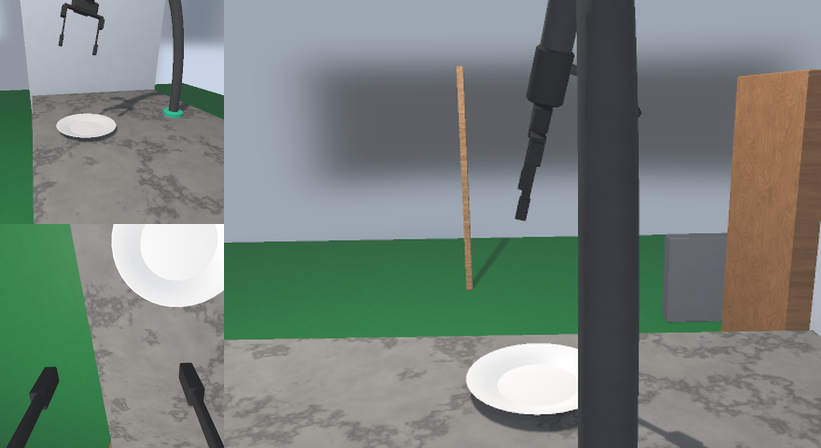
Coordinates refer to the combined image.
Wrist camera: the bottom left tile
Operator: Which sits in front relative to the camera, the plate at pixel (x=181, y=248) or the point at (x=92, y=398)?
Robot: the plate at pixel (x=181, y=248)
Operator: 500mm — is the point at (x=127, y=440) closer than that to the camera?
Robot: no
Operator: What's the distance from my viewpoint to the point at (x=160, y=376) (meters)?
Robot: 0.58m
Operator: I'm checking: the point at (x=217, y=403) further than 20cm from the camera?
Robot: yes
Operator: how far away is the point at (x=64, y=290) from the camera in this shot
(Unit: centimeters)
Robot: 161cm
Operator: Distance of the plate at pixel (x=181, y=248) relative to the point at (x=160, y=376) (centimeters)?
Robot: 32cm
